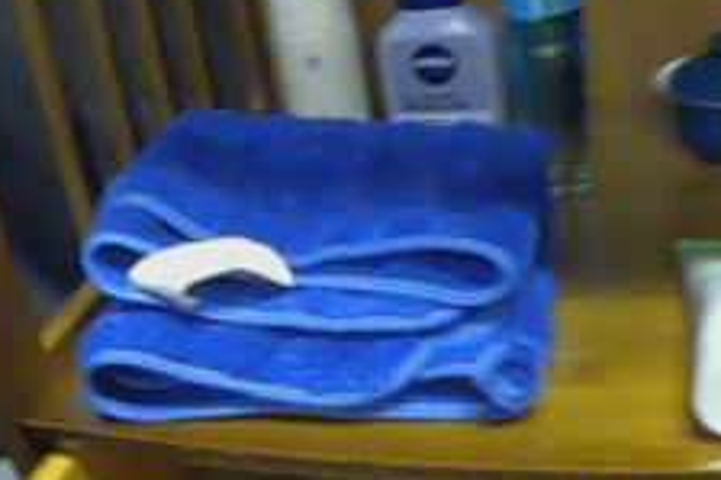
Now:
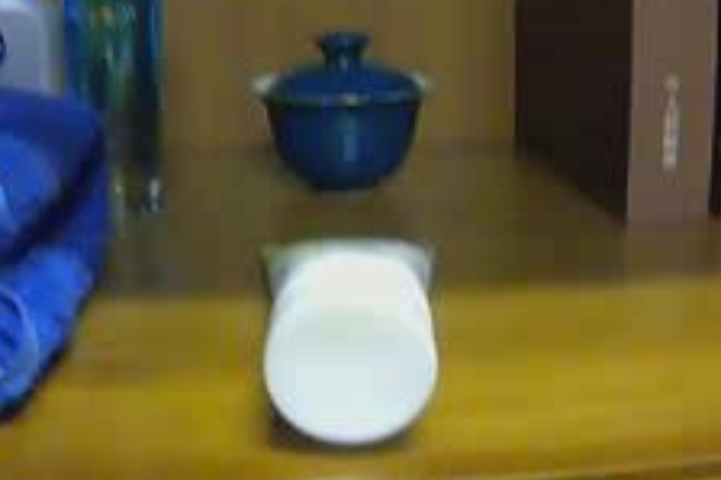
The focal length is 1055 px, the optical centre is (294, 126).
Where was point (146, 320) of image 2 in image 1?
[598, 317]
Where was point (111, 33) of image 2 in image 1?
[545, 64]
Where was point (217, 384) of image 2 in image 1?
[656, 384]
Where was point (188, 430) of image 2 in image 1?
[639, 423]
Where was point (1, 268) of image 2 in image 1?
[507, 306]
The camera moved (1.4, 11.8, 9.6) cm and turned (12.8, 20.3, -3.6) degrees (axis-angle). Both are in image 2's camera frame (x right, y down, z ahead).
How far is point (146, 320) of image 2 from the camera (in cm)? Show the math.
Same point in image 1: (598, 317)
Lens distortion: too large to triangulate
Depth ≈ 29.1 cm
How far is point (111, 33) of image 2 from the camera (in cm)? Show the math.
Same point in image 1: (545, 64)
Lens distortion: too large to triangulate
Depth ≈ 39.4 cm
